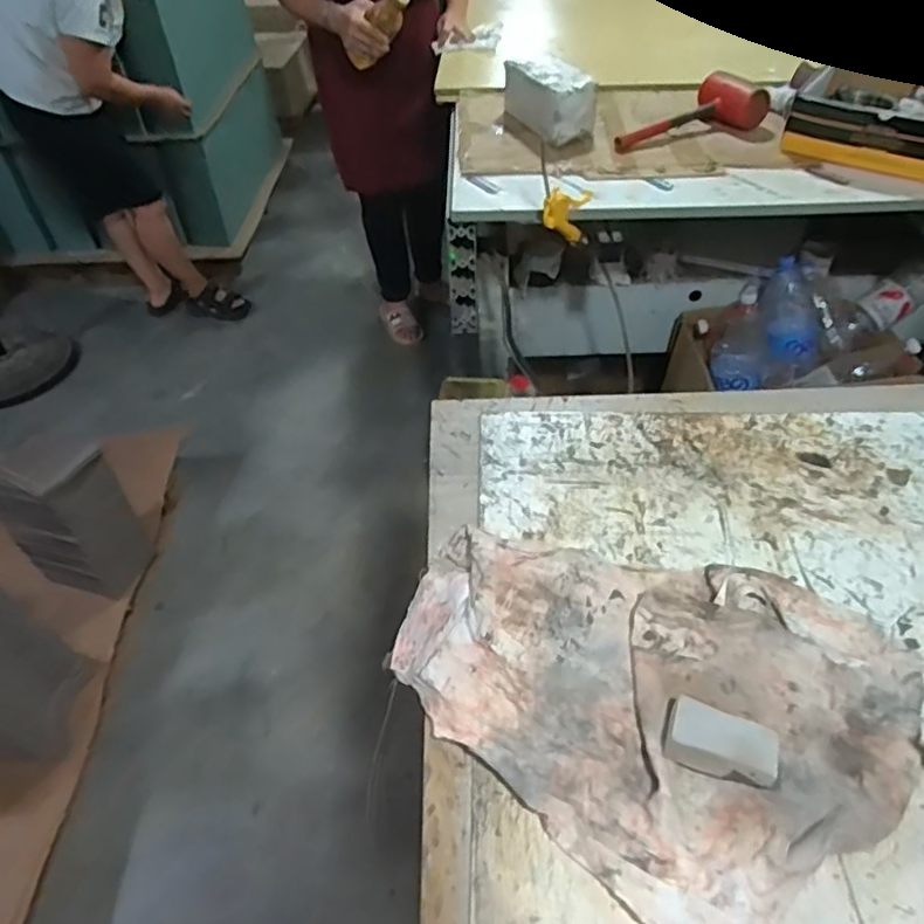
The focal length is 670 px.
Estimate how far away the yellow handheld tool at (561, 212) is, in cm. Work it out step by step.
Edge pixels: (583, 193), (575, 245)
Actual size parallel to the image plane ≈ 8.7 cm
Apparent size = sqrt((583 - 575)^2 + (245 - 193)^2) = 53 px
Distance from the camera = focal length * actual size / apparent size = 670 * 8.7 / 53 = 110.0 cm
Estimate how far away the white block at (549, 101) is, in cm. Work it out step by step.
Edge pixels: (504, 101), (596, 101)
Actual size parallel to the image plane ≈ 17.9 cm
Apparent size = 596 - 504 = 92 px
Distance from the camera = focal length * actual size / apparent size = 670 * 17.9 / 92 = 130.4 cm
